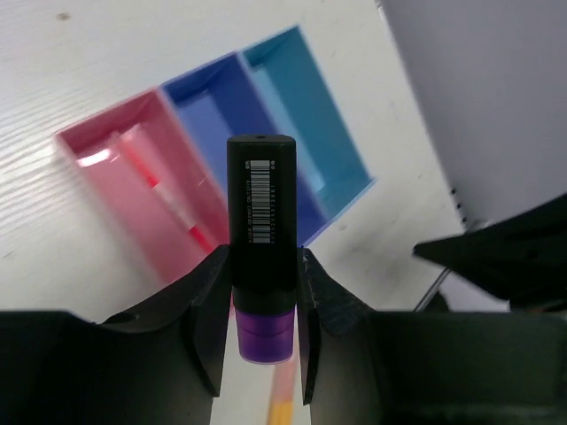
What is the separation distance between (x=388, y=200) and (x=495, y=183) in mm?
236

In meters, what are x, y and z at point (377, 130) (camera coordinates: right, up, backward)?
(0.137, 0.116, -0.470)

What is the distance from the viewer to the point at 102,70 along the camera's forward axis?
0.929ft

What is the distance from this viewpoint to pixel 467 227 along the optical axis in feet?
2.04

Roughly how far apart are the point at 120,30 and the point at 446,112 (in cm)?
48.8

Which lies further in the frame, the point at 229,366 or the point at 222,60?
the point at 222,60

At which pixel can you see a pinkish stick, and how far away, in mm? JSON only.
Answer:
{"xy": [140, 163], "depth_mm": 295}

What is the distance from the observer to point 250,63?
13.78 inches

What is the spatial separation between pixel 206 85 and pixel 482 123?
43.8cm

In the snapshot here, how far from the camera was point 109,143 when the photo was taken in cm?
28.2

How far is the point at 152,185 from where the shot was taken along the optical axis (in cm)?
30.0

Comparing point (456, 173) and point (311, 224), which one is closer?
point (311, 224)

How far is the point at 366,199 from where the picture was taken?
45.4 centimetres

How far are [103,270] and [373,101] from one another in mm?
385

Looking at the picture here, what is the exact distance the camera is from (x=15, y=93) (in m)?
0.25

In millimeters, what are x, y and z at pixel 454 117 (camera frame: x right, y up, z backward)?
(286, 159, -557)

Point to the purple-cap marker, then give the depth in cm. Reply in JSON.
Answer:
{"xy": [260, 204], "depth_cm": 12.2}

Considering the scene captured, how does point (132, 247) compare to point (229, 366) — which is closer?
point (229, 366)

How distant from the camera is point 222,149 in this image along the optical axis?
0.34m
